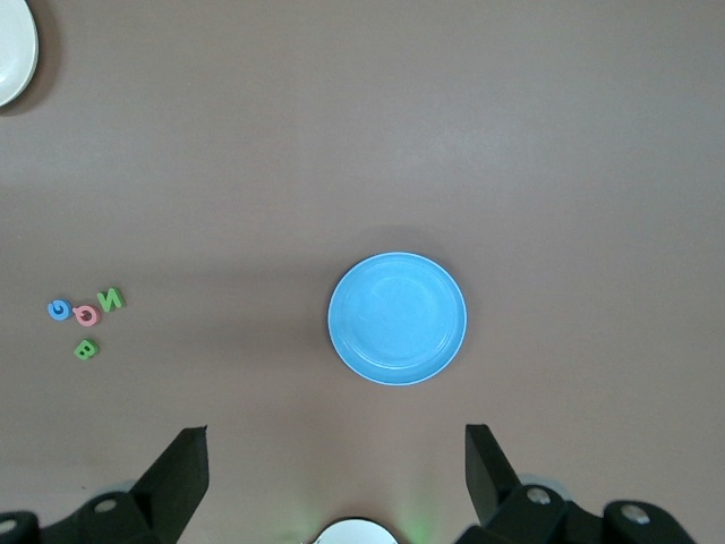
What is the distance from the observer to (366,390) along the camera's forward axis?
2.211ft

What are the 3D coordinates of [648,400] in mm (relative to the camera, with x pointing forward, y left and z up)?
(658, -430, -192)

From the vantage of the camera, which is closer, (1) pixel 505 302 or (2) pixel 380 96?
(2) pixel 380 96

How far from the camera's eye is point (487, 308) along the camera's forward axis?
64.4cm

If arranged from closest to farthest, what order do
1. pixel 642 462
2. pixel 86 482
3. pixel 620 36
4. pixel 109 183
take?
1. pixel 620 36
2. pixel 109 183
3. pixel 642 462
4. pixel 86 482

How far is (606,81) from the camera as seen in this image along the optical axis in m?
0.583

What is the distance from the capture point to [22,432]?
0.710m

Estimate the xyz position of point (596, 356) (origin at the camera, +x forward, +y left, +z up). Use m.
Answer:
(0.650, -0.345, -0.123)

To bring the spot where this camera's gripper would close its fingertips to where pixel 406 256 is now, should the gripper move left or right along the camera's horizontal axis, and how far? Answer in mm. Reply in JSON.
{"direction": "right", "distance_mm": 69}

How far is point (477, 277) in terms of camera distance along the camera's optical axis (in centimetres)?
63.7

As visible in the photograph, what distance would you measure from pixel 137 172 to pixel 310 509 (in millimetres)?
591

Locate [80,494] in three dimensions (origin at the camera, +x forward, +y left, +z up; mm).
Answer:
(726, 475, -370)

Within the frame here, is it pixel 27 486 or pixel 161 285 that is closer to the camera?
pixel 161 285

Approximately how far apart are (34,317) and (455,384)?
25.98 inches

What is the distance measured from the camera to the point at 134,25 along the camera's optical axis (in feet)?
1.953

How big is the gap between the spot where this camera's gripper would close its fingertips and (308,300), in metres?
0.495

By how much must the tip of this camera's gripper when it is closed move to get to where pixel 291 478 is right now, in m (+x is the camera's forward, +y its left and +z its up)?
(0.543, 0.108, -0.272)

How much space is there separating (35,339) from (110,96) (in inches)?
15.44

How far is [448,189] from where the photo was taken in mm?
617

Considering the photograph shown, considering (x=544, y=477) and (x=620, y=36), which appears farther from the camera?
(x=544, y=477)

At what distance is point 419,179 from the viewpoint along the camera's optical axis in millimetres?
616

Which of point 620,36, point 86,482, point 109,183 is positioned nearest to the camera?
point 620,36

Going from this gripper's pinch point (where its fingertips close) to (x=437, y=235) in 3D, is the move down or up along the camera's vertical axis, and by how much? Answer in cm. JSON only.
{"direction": "up", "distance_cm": 11.5}

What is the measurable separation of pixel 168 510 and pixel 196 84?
2.013 ft

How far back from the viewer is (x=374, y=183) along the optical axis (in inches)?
24.40

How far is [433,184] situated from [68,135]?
52.8cm

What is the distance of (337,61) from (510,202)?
1.009 feet
